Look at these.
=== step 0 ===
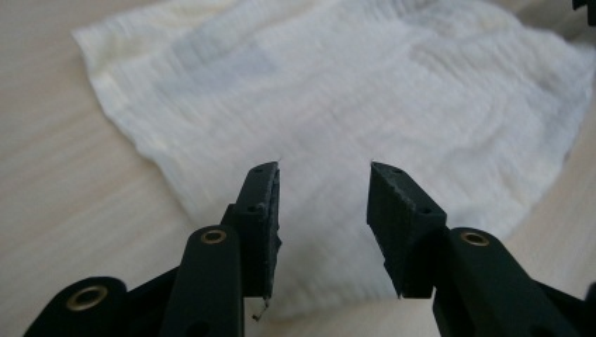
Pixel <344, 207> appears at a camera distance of 16 cm.
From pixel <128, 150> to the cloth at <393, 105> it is 16 cm.
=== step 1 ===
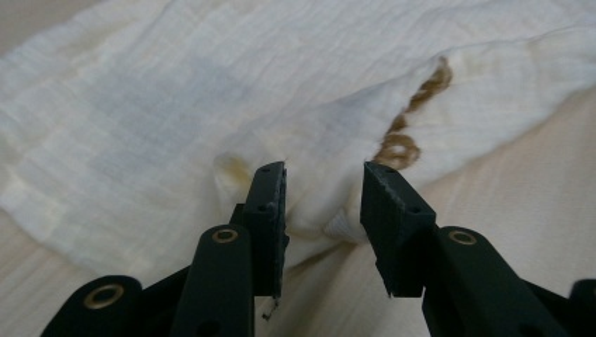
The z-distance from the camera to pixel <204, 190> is 13 cm.
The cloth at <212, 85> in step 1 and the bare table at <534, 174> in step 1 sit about 15 cm from each other.
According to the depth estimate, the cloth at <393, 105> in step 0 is 19 cm from the camera.
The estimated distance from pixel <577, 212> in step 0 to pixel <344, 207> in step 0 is 13 cm.
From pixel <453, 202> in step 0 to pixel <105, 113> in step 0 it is 20 cm.
